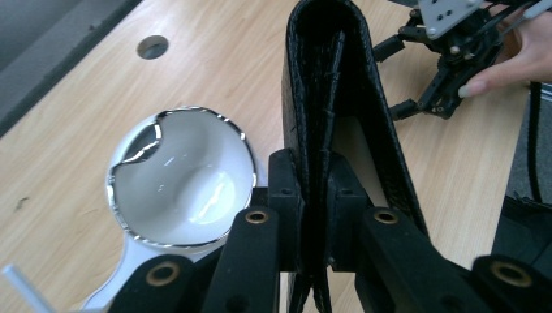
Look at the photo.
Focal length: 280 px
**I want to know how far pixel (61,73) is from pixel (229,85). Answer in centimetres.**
approx 114.7 centimetres

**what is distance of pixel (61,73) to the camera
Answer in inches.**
Looks like 45.6 inches.

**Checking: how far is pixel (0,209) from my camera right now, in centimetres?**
I'd estimate 33.8 centimetres.

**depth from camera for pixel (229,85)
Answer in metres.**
Its depth is about 0.396 metres.

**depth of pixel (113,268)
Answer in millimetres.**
Close to 304 millimetres.

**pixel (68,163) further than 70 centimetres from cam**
no

